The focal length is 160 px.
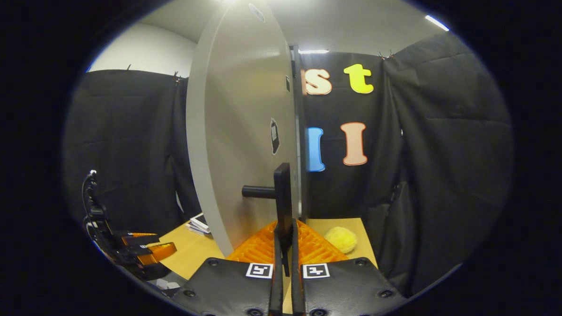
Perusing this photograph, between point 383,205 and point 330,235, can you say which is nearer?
point 330,235

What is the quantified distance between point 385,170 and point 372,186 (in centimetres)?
16.4

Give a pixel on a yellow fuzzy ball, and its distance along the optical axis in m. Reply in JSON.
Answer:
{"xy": [341, 239], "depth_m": 0.546}

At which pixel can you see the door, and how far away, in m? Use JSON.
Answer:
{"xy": [239, 140], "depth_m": 0.117}

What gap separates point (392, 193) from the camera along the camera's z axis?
800 millimetres

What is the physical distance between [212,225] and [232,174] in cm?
4.7

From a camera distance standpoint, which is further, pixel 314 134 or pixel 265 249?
pixel 314 134

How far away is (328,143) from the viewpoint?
3.149 ft

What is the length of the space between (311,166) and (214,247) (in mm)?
795

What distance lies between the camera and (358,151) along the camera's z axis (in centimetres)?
92.7

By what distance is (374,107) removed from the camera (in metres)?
0.86

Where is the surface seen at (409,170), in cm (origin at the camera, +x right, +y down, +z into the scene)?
(76.6, 8.3, 66.1)

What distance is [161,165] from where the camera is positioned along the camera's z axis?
0.81 m

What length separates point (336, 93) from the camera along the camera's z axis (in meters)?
0.91

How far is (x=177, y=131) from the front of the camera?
83.0 centimetres

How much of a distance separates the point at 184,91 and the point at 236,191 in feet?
3.66

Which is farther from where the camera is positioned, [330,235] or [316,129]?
[316,129]

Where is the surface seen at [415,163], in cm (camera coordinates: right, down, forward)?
(75.4, 3.9, 60.2)

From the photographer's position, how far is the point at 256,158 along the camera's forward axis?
14.7 cm
